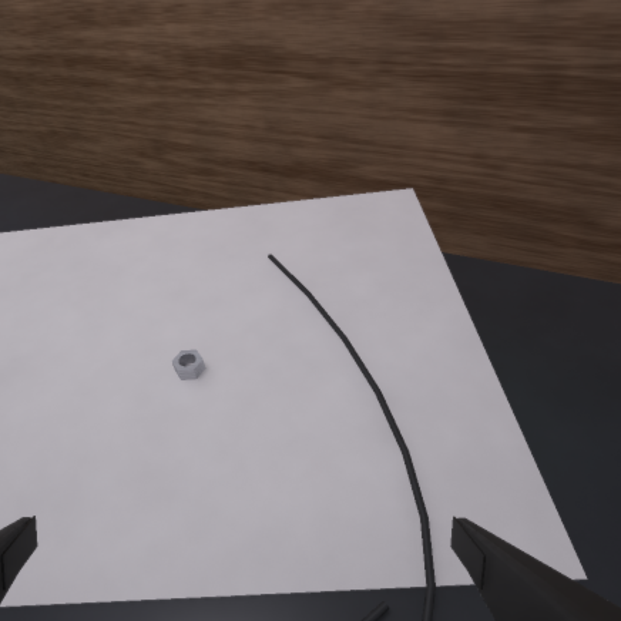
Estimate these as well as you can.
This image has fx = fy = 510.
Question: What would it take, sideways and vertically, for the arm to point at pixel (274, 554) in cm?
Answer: right 1.4, down 8.2

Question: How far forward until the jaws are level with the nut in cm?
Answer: 22.1

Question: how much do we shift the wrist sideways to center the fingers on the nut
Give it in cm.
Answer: left 3.8

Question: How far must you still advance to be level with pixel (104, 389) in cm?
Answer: 23.0

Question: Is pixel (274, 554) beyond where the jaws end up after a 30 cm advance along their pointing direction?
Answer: no

